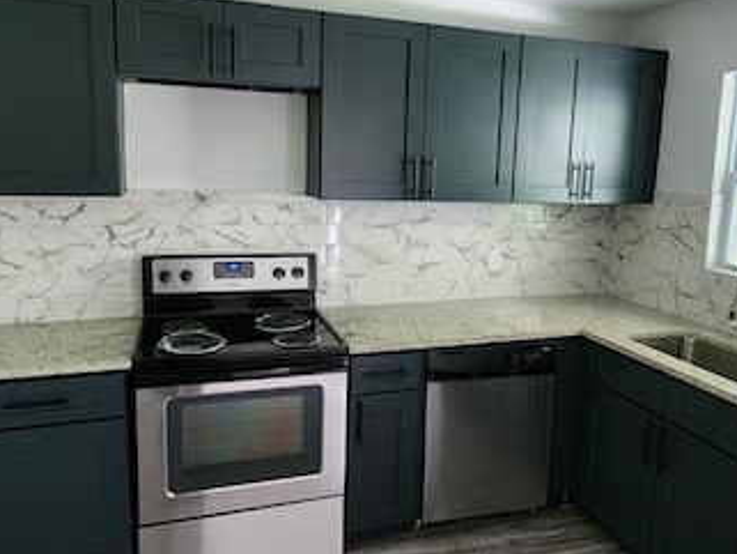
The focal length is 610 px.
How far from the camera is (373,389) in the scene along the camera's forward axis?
8.23ft

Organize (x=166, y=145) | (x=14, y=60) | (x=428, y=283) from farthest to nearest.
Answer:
(x=428, y=283) → (x=166, y=145) → (x=14, y=60)

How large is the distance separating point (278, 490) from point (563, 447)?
1.34 meters

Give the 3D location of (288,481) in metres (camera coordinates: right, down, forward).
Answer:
(-0.30, 0.79, 2.41)

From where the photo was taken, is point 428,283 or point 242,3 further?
point 428,283

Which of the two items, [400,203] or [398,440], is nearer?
[398,440]

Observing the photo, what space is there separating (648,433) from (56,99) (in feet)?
8.55

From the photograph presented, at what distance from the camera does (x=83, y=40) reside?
2293 mm

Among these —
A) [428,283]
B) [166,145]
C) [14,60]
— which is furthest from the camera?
[428,283]

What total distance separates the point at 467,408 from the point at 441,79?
1.47 metres

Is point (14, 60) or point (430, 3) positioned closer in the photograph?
point (14, 60)

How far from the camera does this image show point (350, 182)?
2678 millimetres

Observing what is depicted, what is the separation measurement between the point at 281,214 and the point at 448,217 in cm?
88

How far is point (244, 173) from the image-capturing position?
2.82m

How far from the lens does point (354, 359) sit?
2.47m

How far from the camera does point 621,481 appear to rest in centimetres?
257

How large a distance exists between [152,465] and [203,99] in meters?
1.53

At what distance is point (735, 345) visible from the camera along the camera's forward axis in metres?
2.55

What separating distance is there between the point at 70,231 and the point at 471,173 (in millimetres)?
1785

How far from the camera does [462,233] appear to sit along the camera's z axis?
126 inches

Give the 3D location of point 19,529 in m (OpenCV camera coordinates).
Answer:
(-1.21, 0.88, 2.22)

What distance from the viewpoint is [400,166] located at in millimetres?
2729

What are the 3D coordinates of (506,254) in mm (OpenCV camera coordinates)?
(769, -131, 3300)
